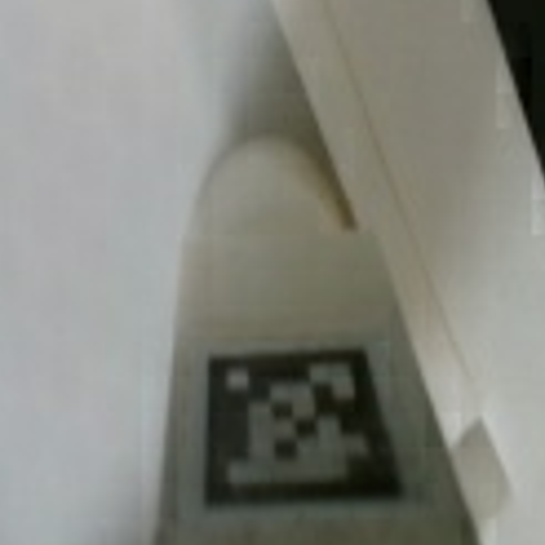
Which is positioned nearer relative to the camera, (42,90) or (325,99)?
(325,99)

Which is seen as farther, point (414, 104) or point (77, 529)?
point (77, 529)

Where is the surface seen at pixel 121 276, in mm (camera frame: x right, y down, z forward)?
(-30, 0, 138)

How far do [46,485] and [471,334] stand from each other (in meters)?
0.09

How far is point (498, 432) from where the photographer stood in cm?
12.4

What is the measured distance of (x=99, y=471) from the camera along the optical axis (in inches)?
5.70

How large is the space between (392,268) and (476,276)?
0.01 metres

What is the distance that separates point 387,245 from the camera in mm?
115

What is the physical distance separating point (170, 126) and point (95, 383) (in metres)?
0.03

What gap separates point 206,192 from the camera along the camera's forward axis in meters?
0.14

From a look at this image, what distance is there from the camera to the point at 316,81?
109 mm

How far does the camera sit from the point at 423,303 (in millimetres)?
118

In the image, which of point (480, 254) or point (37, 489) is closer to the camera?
point (480, 254)

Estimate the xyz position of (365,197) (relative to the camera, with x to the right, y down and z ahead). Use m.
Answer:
(0.015, -0.007, 0.113)

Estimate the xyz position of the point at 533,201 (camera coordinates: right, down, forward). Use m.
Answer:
(0.043, -0.007, 0.116)

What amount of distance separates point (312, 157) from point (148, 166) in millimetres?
32

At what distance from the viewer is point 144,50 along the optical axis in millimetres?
130

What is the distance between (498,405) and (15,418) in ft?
0.31

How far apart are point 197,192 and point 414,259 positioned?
0.143 feet

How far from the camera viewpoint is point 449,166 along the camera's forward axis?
0.372 feet

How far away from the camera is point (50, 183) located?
13.3 cm
